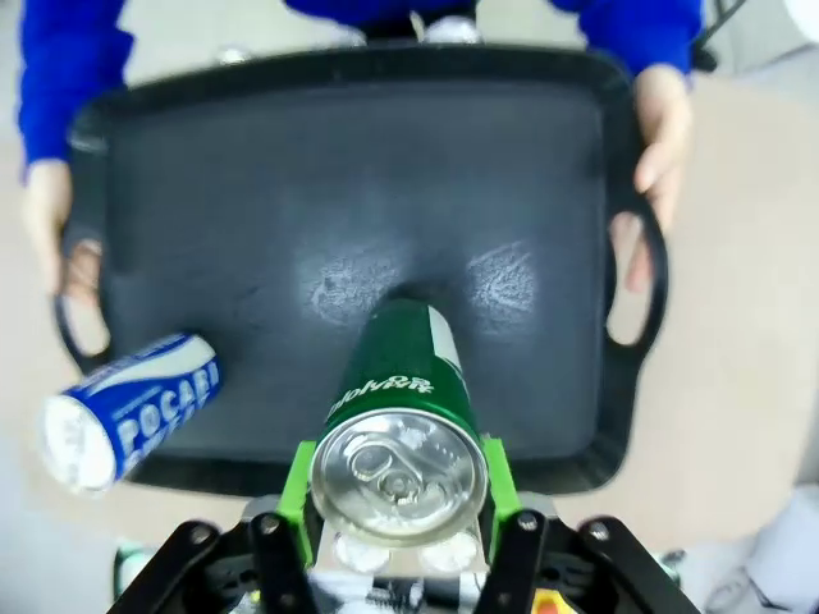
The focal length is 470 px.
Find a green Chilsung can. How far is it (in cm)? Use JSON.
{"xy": [399, 480], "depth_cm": 11.5}
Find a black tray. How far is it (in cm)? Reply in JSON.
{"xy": [262, 197], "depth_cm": 28.5}
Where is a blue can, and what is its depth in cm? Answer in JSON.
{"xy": [111, 418], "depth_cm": 17.8}
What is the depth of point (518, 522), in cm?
9.8
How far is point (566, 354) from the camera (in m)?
0.299
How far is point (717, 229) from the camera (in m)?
0.428
